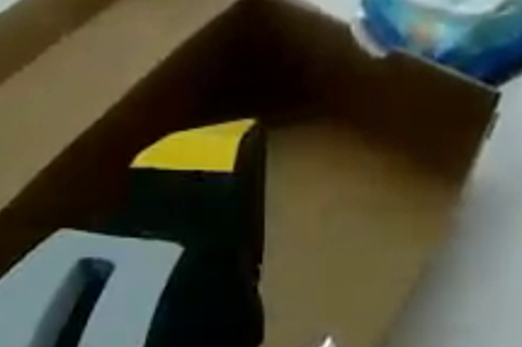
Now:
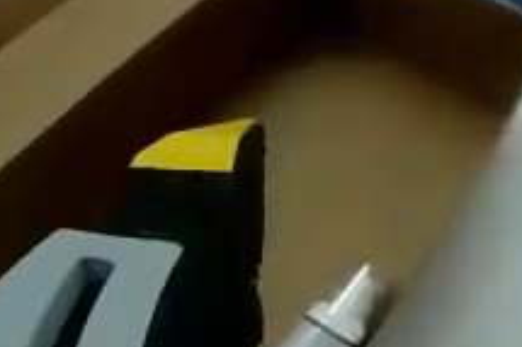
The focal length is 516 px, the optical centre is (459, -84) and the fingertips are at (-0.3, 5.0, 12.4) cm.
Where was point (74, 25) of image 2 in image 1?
[24, 98]
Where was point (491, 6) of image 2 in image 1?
[437, 74]
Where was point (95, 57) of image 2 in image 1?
[45, 134]
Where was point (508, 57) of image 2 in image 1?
[458, 125]
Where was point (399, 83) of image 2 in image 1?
[350, 155]
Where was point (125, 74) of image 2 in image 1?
[75, 151]
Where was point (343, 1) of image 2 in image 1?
[289, 72]
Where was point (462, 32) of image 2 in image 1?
[409, 103]
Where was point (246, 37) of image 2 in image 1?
[193, 112]
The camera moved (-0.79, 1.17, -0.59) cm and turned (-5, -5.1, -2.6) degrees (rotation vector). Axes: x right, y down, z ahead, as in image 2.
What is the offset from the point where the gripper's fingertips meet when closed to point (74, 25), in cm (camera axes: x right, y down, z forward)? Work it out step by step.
Match in image 1: (24, 98)
Lens distortion: too large to triangulate
Depth ≈ 23.5 cm
Right of the camera ≈ -22.7 cm
Down from the camera ≈ 6.4 cm
Offset = (right, down, depth) − fingertips = (-22.7, 6.4, 23.5) − (-0.3, 5.0, 12.4) = (-22.4, 1.4, 11.1) cm
Between the fingers? no
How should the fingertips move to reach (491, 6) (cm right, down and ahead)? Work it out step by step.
Match in image 1: (437, 74)
Lens distortion: too large to triangulate
Depth ≈ 27.1 cm
Right of the camera = (x − centre x) × depth ÷ focal length = (491 − 459) × 27.1 ÷ 516 = 1.7 cm
Down from the camera = (y − centre y) × depth ÷ focal length = (6 − (-84)) × 27.1 ÷ 516 = 4.7 cm
Offset = (right, down, depth) − fingertips = (1.7, 4.7, 27.1) − (-0.3, 5.0, 12.4) = (2.0, -0.3, 14.7) cm
Between the fingers? no
